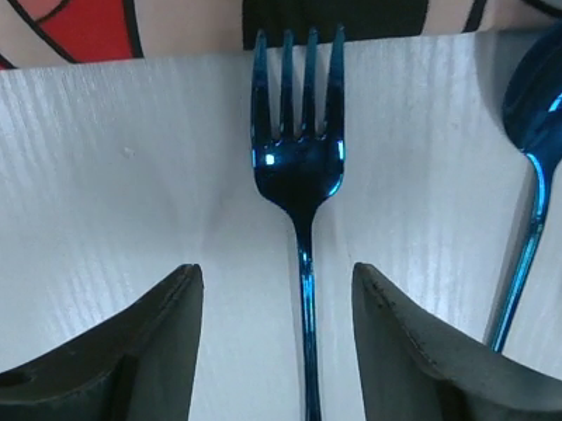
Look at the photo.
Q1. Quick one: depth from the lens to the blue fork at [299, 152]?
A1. ~140 mm

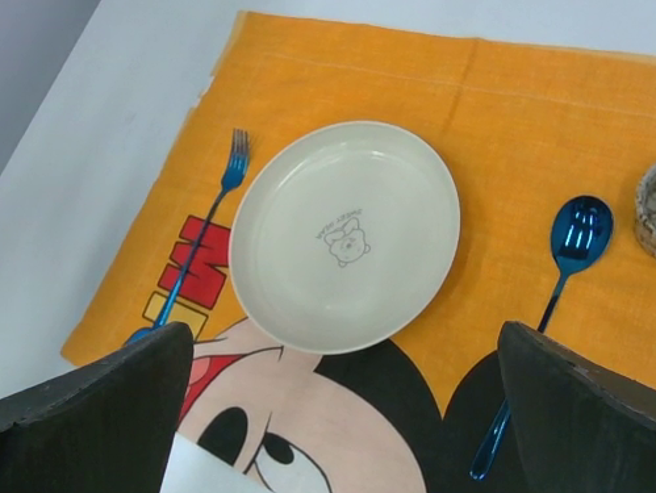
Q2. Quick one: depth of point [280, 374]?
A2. ~416 mm

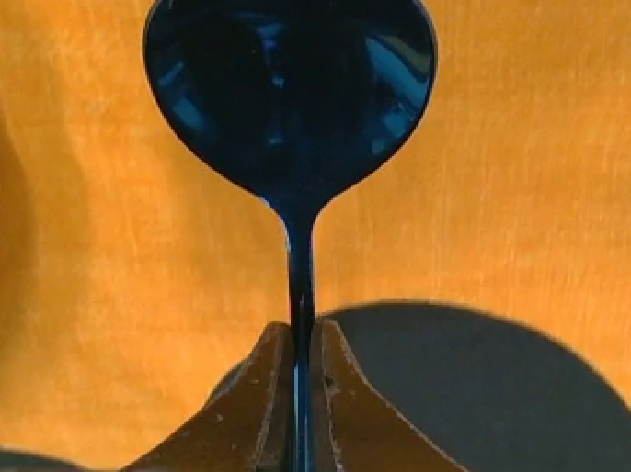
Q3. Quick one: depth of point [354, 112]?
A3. ~119 mm

